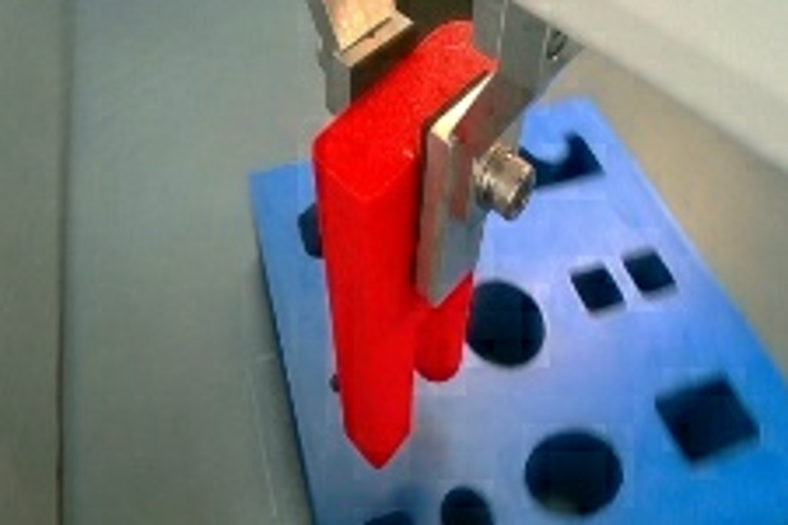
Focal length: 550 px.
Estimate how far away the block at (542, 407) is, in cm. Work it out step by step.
Real span ≈ 22.7 cm
Opposite edges: (306, 462), (766, 356)
Span in pixels = √((766 − 306)² + (462 − 356)²) = 472 px
Depth = focal length × real span ÷ span in pixels = 550 × 22.7 ÷ 472 = 26.5 cm
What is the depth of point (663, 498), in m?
0.233
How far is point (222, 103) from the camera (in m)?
0.431
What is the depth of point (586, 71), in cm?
46.6
